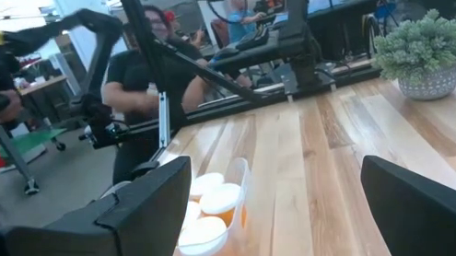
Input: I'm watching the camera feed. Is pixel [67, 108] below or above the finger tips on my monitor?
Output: In the picture, pixel [67, 108] is above the finger tips.
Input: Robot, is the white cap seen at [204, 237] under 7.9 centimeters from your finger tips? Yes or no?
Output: No
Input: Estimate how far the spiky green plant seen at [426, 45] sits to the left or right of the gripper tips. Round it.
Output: About 26 centimeters to the right.
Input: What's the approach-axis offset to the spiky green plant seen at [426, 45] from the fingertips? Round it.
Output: Looks like 37 centimeters.
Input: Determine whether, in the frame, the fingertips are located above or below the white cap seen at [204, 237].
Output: In the frame, the fingertips are above the white cap seen at [204, 237].
